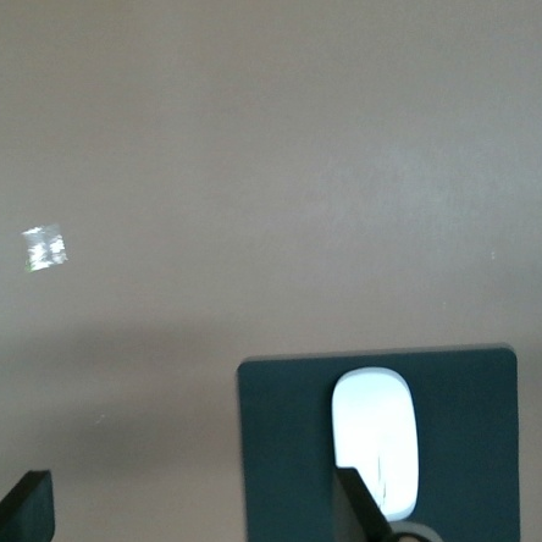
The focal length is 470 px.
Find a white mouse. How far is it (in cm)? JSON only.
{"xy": [374, 421], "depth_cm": 34.5}
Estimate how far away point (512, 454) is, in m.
0.354
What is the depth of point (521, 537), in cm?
35.8
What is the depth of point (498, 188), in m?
0.343
